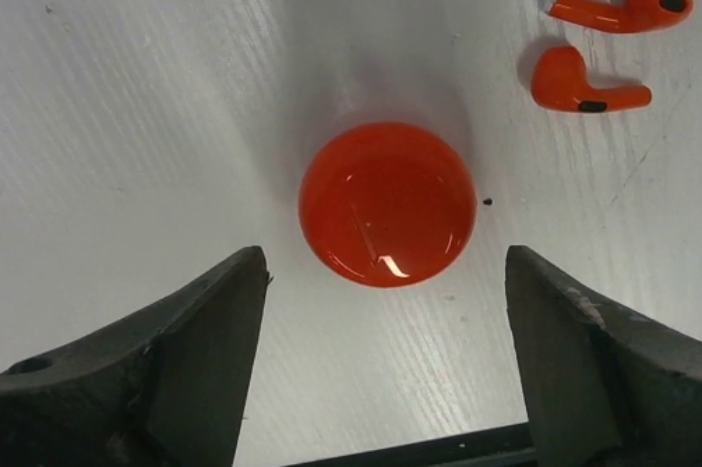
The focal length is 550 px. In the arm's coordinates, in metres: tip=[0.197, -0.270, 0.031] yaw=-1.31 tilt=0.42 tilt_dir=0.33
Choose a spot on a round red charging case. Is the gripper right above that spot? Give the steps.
Round red charging case: at (387, 197)
Where the gripper would land: (382, 258)
Offset right in the image ≈ 0.001 m
Offset up in the image ≈ 0.019 m
Image right, in the arm's axes = (cos(yaw), sin(yaw)) = (cos(-1.31), sin(-1.31)) = (0.258, -0.966)
Image up, in the arm's axes = (-sin(yaw), cos(yaw)) = (0.966, 0.258)
Move = offset right × image right + offset up × image up = 0.001 × (0.258, -0.966) + 0.019 × (0.966, 0.258) = (0.019, 0.004) m
New position = tip + move = (0.197, -0.270) + (0.019, 0.004) = (0.216, -0.266) m
Length of the move = √(0.019² + 0.004²) = 0.019 m
Lined up (within 0.02 m)? 0.019 < 0.02, so yes
